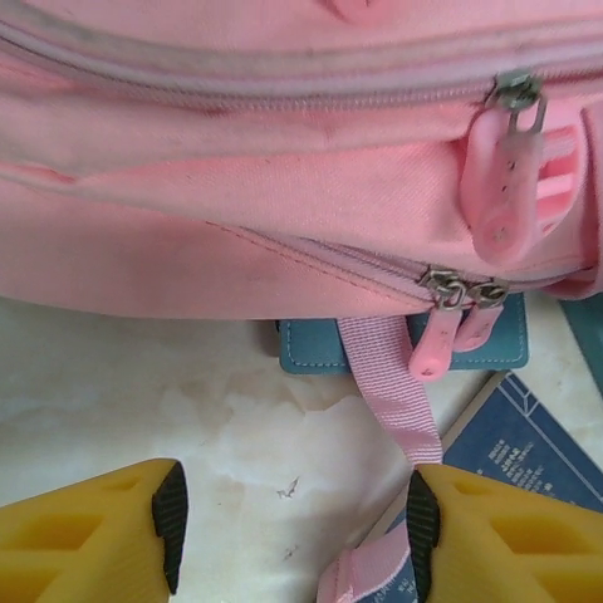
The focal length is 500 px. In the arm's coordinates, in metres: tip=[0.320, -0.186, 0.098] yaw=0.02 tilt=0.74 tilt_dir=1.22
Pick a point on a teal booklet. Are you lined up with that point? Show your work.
Teal booklet: at (312, 347)
Spot straight below the gripper: (218, 455)
Offset right in the image ≈ 0.029 m
Offset up in the image ≈ 0.037 m
Image right, in the arm's axes = (cos(yaw), sin(yaw)) = (cos(0.02), sin(0.02)) = (1.000, 0.020)
Image up, in the arm's axes = (-sin(yaw), cos(yaw)) = (-0.020, 1.000)
Move = offset right * image right + offset up * image up = 0.029 * (1.000, 0.020) + 0.037 * (-0.020, 1.000) = (0.028, 0.038) m
Goal = tip + move = (0.320, -0.186) + (0.028, 0.038) = (0.348, -0.148) m
Length of the move = sqrt(0.028^2 + 0.038^2) = 0.047 m
Lined up (within 0.02 m)? 0.047 >= 0.02, so no
